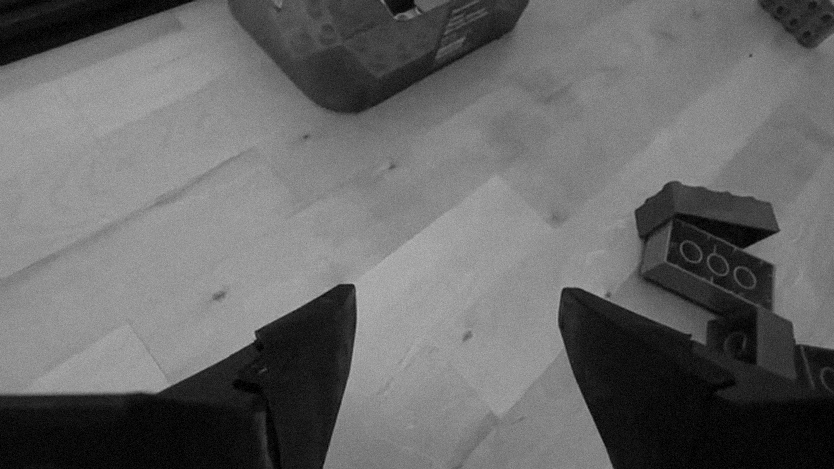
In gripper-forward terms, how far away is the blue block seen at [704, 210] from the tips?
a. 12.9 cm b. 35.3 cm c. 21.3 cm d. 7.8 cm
a
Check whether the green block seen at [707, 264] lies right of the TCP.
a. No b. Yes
b
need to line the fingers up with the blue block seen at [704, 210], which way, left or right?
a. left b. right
b
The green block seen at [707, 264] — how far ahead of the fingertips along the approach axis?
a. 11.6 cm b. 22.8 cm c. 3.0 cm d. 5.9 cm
a
